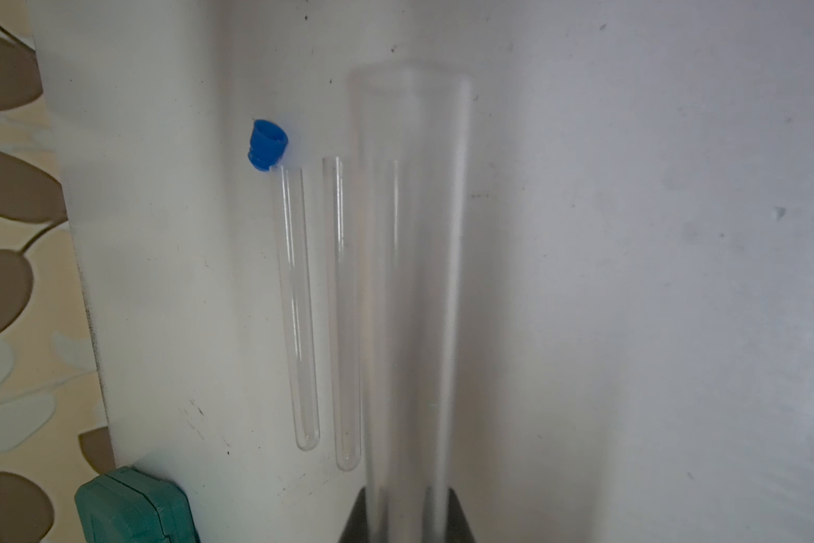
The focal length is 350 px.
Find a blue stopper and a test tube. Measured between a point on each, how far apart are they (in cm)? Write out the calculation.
Blue stopper: at (267, 144), depth ≈ 17.5 cm
Test tube: at (288, 185), depth ≈ 18.6 cm
Difference in the image plane ≈ 1.7 cm
Depth difference = 18.6 - 17.5 = 1.1 cm
Total distance = √(difference in the image plane² + depth difference²) = √(1.7² + 1.1²) = 2.0 cm
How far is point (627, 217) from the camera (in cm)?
10.4
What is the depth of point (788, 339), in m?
0.090
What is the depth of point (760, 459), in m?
0.097
